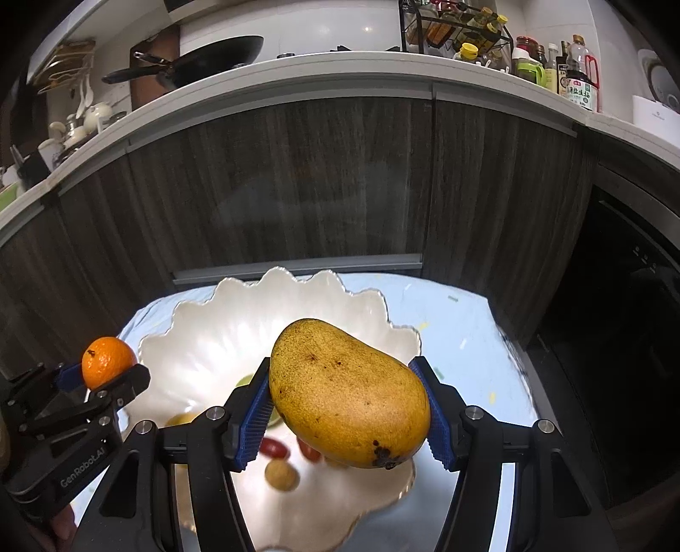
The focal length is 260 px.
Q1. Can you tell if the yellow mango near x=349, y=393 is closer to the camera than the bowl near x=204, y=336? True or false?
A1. True.

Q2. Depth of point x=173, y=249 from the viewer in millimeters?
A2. 489 millimeters.

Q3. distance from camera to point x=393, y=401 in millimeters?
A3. 79 millimeters.

